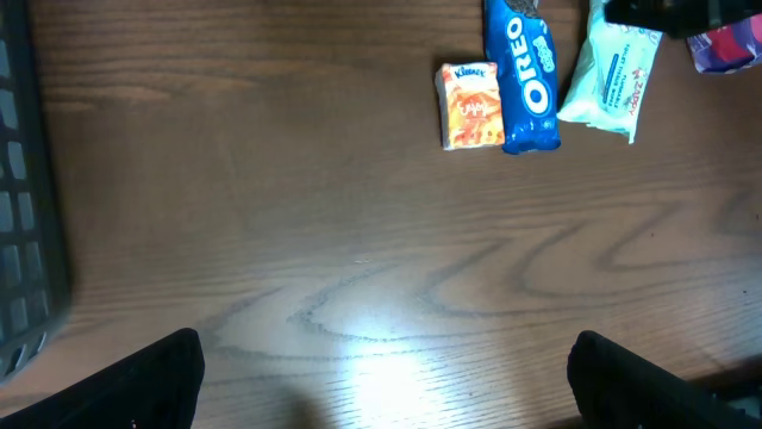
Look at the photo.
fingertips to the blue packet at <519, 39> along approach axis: 11.8 in
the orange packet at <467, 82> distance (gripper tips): 11.6 in
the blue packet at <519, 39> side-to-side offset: 4.7 in right
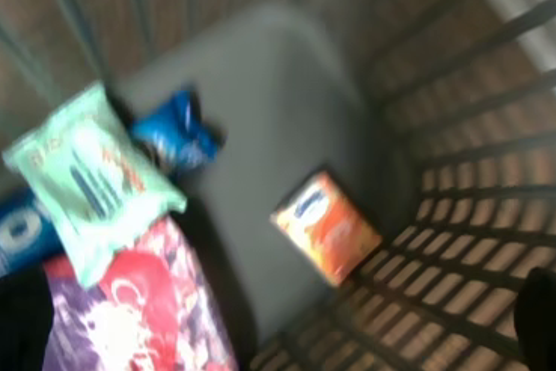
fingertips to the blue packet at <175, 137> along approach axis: 9.8 in
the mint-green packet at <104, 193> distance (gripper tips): 9.8 in
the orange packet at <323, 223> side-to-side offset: 1.3 in right
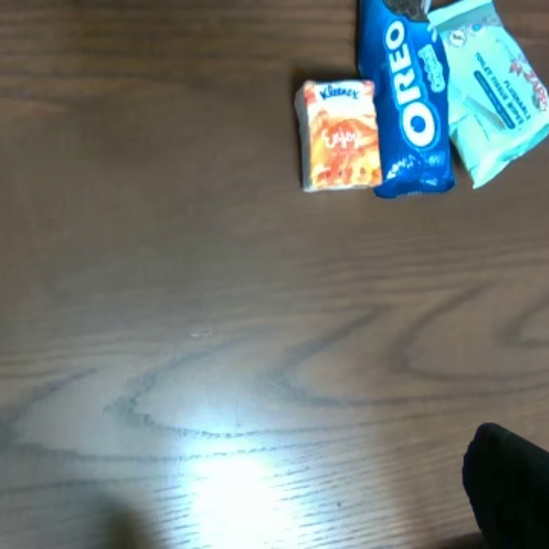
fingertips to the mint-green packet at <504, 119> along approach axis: 11.5 in
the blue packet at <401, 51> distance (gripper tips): 13.1 in
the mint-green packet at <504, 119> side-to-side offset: 7.7 in right
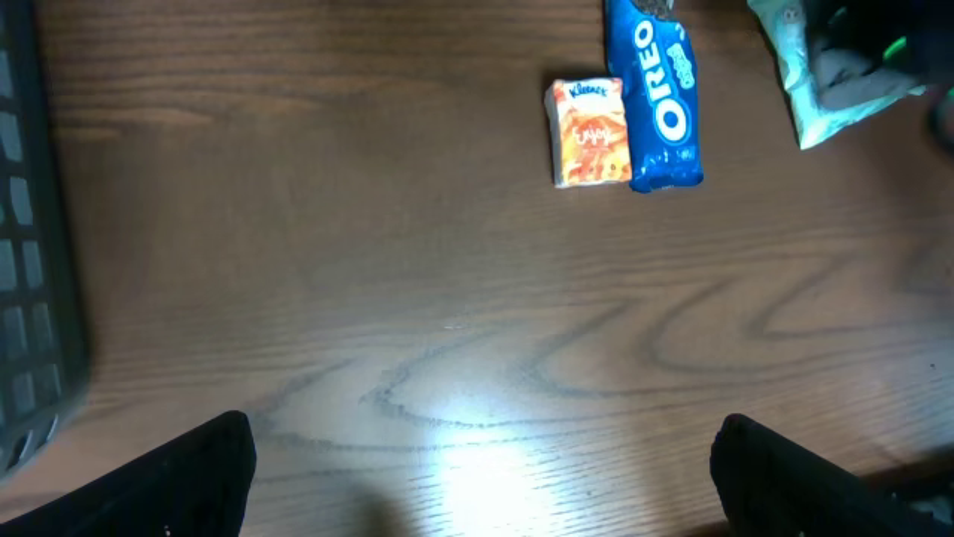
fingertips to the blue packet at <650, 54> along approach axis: 11.9 in
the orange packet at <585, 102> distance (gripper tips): 11.5 in
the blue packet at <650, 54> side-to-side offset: 4.7 in right
